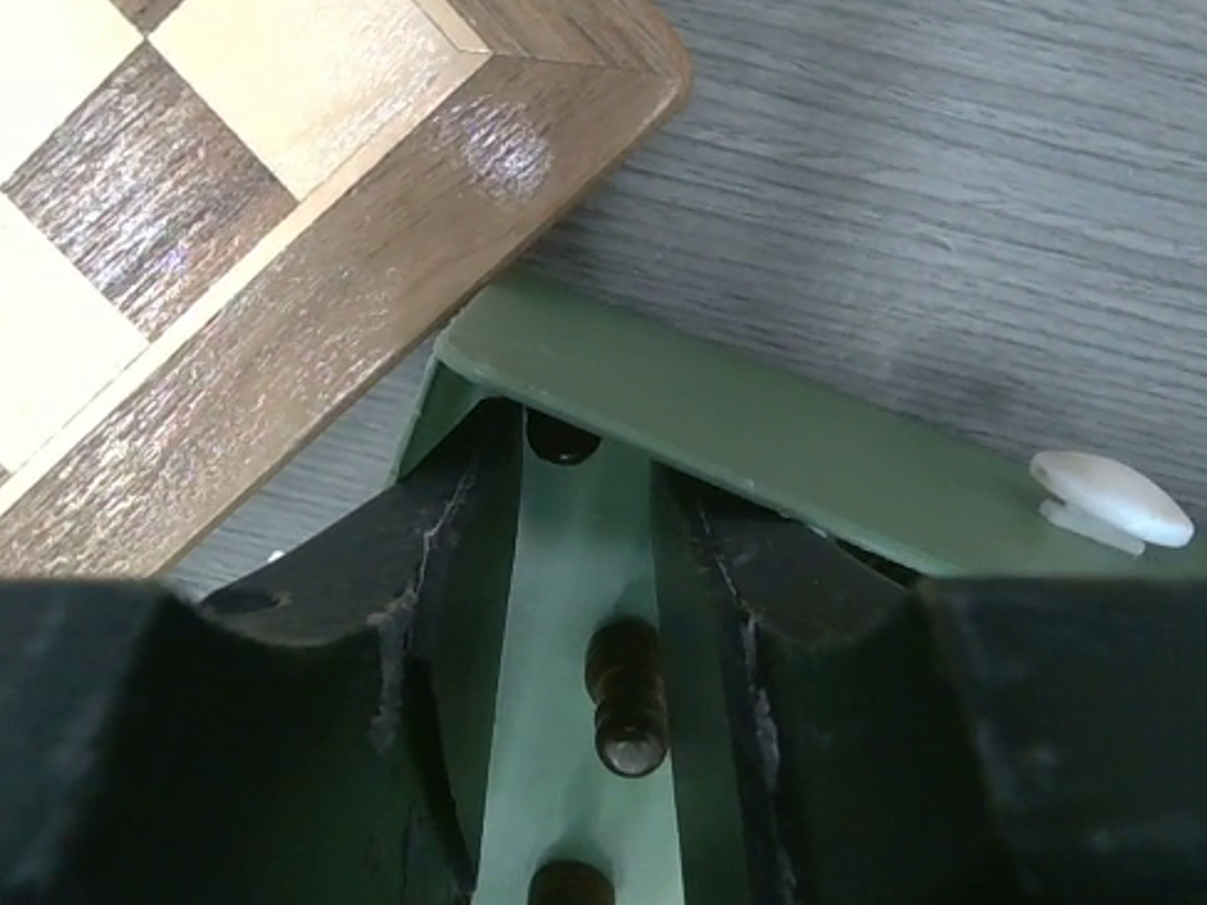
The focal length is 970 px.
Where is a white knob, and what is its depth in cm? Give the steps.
Location: (1109, 504)
Edge pixels: (1097, 539), (1124, 464)
Size in pixels = √((1124 - 1097)² + (539 - 464)²) = 80 px
True size ≈ 1.1 cm
Depth = focal length × true size / size in pixels = 970 × 1.1 / 80 = 13.3 cm
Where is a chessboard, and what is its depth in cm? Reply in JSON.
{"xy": [216, 45], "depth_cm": 13.0}
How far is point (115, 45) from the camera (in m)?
0.130
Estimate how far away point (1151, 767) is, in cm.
3.1
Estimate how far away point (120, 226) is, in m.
0.135
